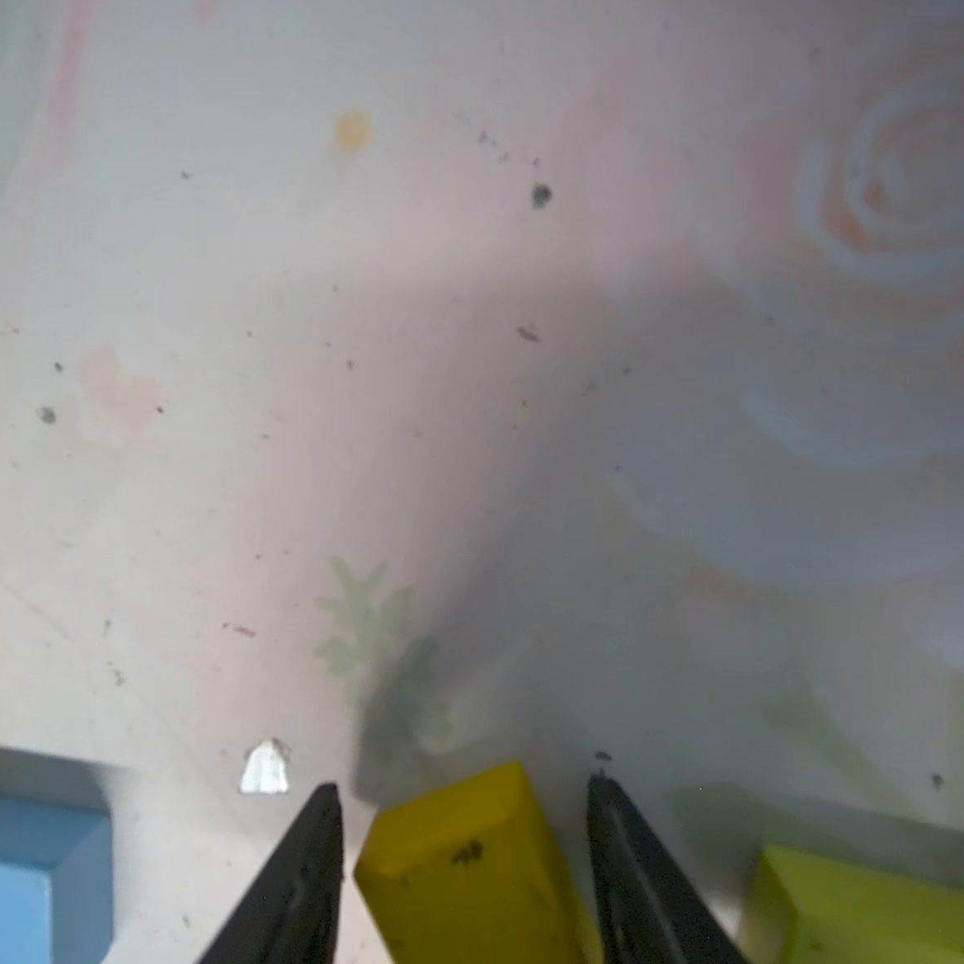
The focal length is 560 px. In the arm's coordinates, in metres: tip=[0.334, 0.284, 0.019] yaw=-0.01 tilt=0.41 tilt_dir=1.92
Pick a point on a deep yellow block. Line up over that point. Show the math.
Deep yellow block: pixel (458, 867)
Spot straight below the gripper: (450, 799)
Offset right in the picture ≈ 0.002 m
Offset up in the picture ≈ -0.003 m
Picture right, in the arm's axes = (cos(yaw), sin(yaw)) = (cos(-0.01), sin(-0.01)) = (1.000, -0.010)
Picture up, in the arm's axes = (-sin(yaw), cos(yaw)) = (0.010, 1.000)
Move = offset right · picture right + offset up · picture up = 0.002 · (1.000, -0.010) + (-0.003) · (0.010, 1.000) = (0.002, -0.003) m
Target = tip + move = (0.334, 0.284) + (0.002, -0.003) = (0.336, 0.281) m
Length of the move = √(0.002² + (-0.003)²) = 0.004 m
Already lined up (within 0.02 m)? 0.004 < 0.02, so yes
